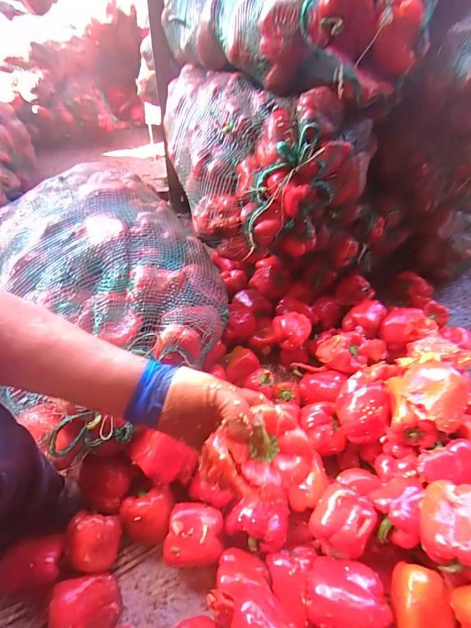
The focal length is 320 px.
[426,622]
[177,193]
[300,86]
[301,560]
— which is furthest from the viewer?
[177,193]

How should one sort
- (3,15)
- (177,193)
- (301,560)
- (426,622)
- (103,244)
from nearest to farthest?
(426,622)
(301,560)
(103,244)
(177,193)
(3,15)

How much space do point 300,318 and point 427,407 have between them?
1.005 feet

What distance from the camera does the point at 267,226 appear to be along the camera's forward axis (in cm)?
66.2

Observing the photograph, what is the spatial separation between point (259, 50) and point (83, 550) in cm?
92.1

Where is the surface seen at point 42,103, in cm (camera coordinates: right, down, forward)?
(-78.3, -85.3, 130.6)

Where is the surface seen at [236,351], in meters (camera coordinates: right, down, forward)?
(0.002, 0.088, 0.746)

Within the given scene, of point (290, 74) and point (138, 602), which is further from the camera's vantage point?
point (290, 74)

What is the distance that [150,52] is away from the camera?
958 millimetres

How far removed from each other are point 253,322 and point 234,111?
450 millimetres

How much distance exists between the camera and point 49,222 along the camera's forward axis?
2.130 ft

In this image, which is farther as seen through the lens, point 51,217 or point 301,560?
point 51,217

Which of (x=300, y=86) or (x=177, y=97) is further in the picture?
(x=177, y=97)

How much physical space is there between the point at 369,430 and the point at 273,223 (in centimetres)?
44.4

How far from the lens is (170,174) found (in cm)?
123.3

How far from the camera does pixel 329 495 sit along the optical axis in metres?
0.516

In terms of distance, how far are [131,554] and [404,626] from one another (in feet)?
1.405

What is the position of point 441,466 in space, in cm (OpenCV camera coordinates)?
(33.3, 24.7, 51.9)

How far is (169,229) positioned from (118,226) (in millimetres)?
107

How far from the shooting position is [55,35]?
4.572 feet

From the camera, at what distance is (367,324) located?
2.460 feet

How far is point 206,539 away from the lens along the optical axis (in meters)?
0.523

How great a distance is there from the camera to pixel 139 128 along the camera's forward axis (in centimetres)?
159.7
